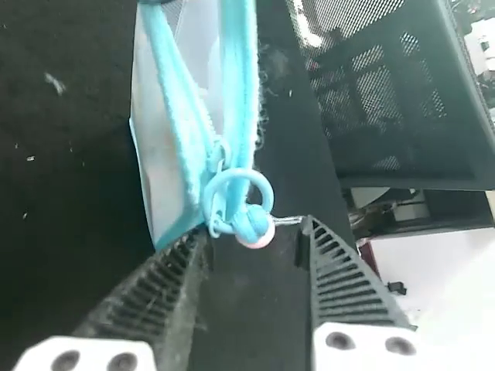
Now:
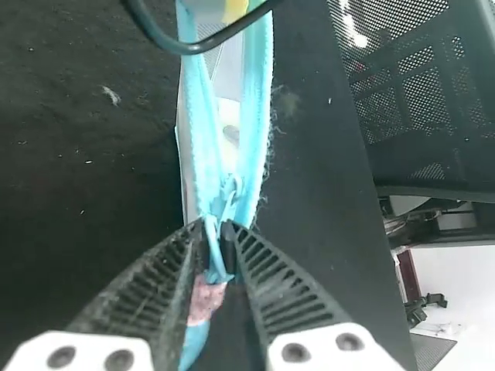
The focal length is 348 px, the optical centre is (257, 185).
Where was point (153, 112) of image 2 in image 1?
[103, 103]
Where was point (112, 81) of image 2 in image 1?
[55, 69]
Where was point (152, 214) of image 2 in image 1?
[106, 213]
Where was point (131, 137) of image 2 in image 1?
[80, 129]
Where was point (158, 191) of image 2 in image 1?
[111, 188]
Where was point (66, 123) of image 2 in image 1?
[3, 113]
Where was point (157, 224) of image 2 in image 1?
[111, 224]
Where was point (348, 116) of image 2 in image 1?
[305, 112]
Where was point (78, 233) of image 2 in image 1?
[20, 235]
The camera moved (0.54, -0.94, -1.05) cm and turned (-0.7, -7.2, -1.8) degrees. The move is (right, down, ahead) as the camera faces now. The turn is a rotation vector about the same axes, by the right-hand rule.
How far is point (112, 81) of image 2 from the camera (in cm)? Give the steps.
Match in image 1: (55, 69)
Lens distortion: small
Without the rotation = (55, 69) rotated by (0.7, 7.2, 1.8) degrees = (113, 66)
Disparity in y = 66 - 81 = -15 px
Pixels from centre = 66 - 185 = -119 px
Depth = (focal length * move down - pixels from centre * move ahead) / disparity = (348 * (-0.94) - (-119) * (-1.05)) / (-15) = (-327.12 - 124.95) / (-15) = -452.07 / (-15) = 30.1 cm
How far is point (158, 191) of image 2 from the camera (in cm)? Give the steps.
Match in image 1: (111, 188)
Lens distortion: small
Without the rotation = (111, 188) rotated by (0.7, 7.2, 1.8) degrees = (160, 180)
Disparity in y = 180 - 191 = -11 px
Pixels from centre = 180 - 185 = -5 px
Depth = (focal length * move down - pixels from centre * move ahead) / disparity = (348 * (-0.94) - (-5) * (-1.05)) / (-11) = (-327.12 - 5.25) / (-11) = -332.37 / (-11) = 30.2 cm
